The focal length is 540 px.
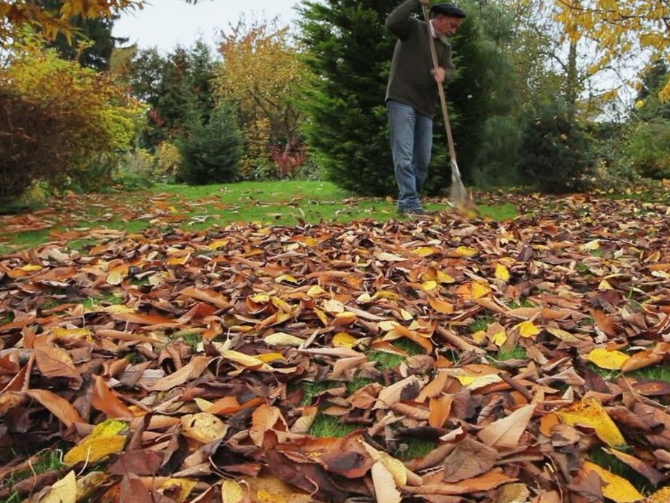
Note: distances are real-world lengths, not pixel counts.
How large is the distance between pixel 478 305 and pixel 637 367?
2.26 feet

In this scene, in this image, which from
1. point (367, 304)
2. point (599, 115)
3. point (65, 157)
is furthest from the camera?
point (599, 115)

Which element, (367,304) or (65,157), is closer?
(367,304)

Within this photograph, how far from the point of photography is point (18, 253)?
340 cm

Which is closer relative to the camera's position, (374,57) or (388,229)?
(388,229)

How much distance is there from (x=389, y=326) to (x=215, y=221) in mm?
3402

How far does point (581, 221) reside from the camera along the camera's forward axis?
4.42 metres

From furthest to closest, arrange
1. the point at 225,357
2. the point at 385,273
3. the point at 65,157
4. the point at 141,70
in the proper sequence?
the point at 141,70 → the point at 65,157 → the point at 385,273 → the point at 225,357

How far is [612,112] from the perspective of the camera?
521 inches

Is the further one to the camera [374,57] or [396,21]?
[374,57]

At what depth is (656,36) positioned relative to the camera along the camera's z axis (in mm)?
6655

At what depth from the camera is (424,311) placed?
204 cm

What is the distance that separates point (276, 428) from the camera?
126cm

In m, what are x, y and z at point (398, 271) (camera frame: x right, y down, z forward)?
(0.32, 0.10, 2.62)

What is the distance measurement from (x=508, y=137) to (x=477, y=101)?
2.21 ft

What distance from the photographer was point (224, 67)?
79.9 feet

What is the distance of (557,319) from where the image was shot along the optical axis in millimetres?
1891

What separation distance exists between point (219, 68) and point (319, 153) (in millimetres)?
19719

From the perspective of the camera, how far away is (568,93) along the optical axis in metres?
10.6

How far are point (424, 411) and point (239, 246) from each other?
7.39 feet

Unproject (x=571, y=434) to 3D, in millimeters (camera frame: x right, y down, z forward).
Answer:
(524, 406, 1148)

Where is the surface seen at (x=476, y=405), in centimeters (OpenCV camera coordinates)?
(35, 38, 131)

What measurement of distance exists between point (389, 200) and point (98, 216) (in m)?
3.22
